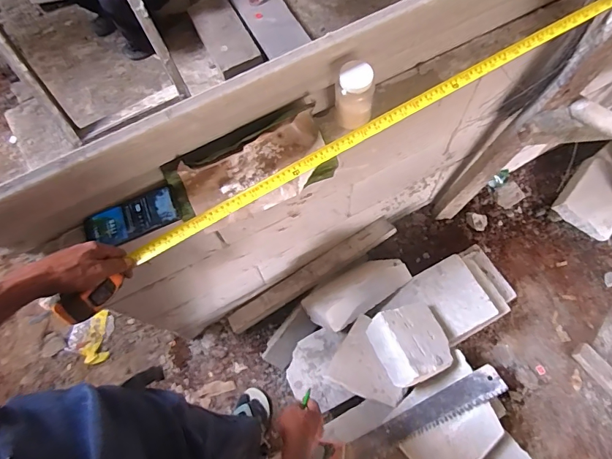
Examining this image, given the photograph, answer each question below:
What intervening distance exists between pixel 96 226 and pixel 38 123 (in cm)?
136.5

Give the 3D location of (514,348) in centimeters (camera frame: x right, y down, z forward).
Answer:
(62.3, 35.5, 121.9)

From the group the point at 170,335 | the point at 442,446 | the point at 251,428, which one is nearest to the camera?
the point at 251,428

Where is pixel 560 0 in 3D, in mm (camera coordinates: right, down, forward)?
(523, -471, 839)

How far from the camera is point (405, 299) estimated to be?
3.732ft

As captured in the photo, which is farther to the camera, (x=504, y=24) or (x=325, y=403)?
(x=325, y=403)

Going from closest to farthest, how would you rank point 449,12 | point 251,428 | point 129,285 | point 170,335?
point 251,428 < point 449,12 < point 129,285 < point 170,335

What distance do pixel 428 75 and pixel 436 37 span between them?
68 millimetres

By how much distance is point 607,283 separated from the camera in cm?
136.5

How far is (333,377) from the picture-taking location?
1.048 meters

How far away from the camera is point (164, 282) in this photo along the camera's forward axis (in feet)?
2.848

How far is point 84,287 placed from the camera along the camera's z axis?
541mm

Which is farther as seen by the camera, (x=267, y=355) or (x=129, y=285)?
(x=267, y=355)

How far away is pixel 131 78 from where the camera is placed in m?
1.805

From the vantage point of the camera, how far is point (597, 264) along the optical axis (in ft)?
4.666

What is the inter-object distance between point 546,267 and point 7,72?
2.339 m

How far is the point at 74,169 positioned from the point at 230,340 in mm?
853

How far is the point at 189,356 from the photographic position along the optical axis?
52.76 inches

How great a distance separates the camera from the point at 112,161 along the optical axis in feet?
1.934

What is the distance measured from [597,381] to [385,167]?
3.134 feet

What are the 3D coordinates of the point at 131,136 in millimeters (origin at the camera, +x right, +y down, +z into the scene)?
(-244, -130, 569)

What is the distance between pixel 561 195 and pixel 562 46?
2.652 feet
